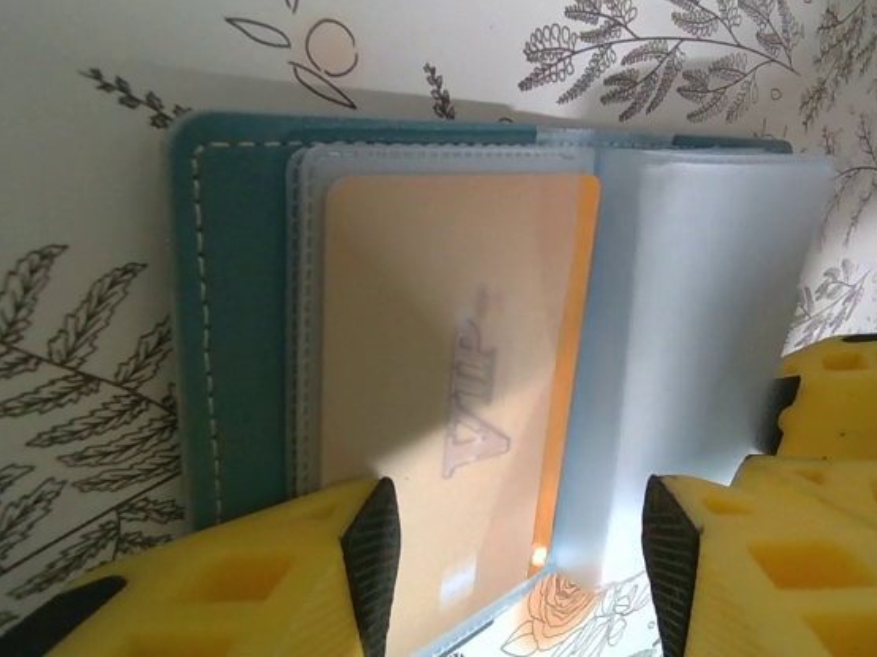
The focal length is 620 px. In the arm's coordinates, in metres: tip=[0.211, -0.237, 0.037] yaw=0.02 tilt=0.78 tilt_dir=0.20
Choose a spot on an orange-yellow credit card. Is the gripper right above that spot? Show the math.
Orange-yellow credit card: at (458, 356)
Where the gripper would land: (457, 461)
Offset right in the picture ≈ 0.000 m
Offset up in the picture ≈ 0.020 m
Picture right, in the arm's axes = (cos(yaw), sin(yaw)) = (cos(0.02), sin(0.02)) = (1.000, 0.020)
Picture up, in the arm's axes = (-sin(yaw), cos(yaw)) = (-0.020, 1.000)
Move = offset right × picture right + offset up × picture up = 0.000 × (1.000, 0.020) + 0.020 × (-0.020, 1.000) = (0.000, 0.020) m
Target = tip + move = (0.211, -0.237) + (0.000, 0.020) = (0.211, -0.217) m
Length of the move = √(0.000² + 0.020²) = 0.02000 m
Lined up (within 0.02 m)? 0.02000 ≥ 0.02, so no
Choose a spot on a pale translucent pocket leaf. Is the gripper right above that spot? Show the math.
Pale translucent pocket leaf: at (713, 307)
Where the gripper would land: (457, 461)
Offset right in the picture ≈ 0.062 m
Offset up in the picture ≈ 0.014 m
Picture right, in the arm's axes = (cos(yaw), sin(yaw)) = (cos(0.02), sin(0.02)) = (1.000, 0.020)
Picture up, in the arm's axes = (-sin(yaw), cos(yaw)) = (-0.020, 1.000)
Move = offset right × picture right + offset up × picture up = 0.062 × (1.000, 0.020) + 0.014 × (-0.020, 1.000) = (0.062, 0.015) m
Target = tip + move = (0.211, -0.237) + (0.062, 0.015) = (0.273, -0.222) m
Length of the move = √(0.062² + 0.015²) = 0.064 m
Lined up (within 0.02 m)? 0.064 ≥ 0.02, so no
